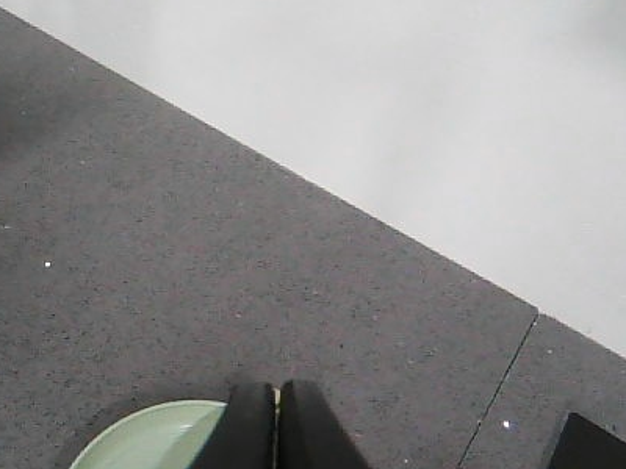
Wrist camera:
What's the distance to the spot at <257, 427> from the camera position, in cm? 9.9
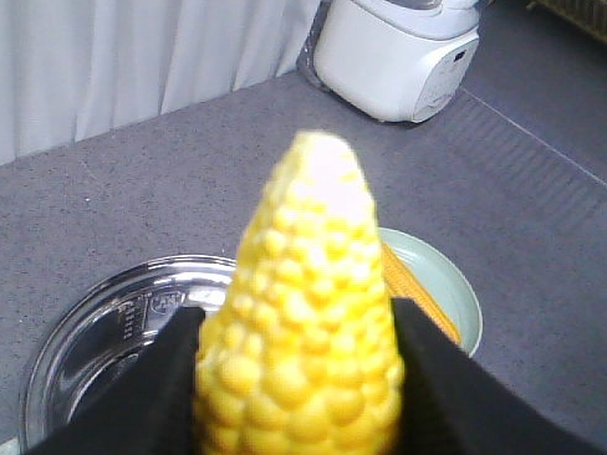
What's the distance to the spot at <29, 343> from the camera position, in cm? 56.5
